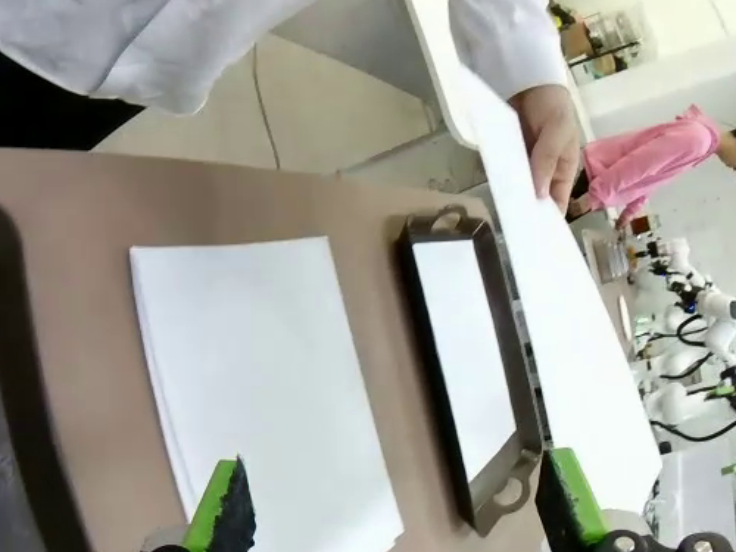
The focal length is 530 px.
Query: Measure how far the surface at (228, 345) and the surface at (292, 284) are from each other.
Result: 9 centimetres.
Query: Give the depth of the surface at (47, 8) relative to the camera.
Result: 33 centimetres.
Query: What depth does the camera see the surface at (674, 34) at?
Result: 401 centimetres.
Query: The surface at (228, 345) or the surface at (9, 189): which one is farther away from the camera?
Result: The surface at (228, 345).
Query: What's nearer the camera in this picture, the surface at (292, 284) or the surface at (11, 345)?
Result: The surface at (11, 345).
Query: At what distance from the camera does the surface at (611, 274) appear?
Result: 220 centimetres.
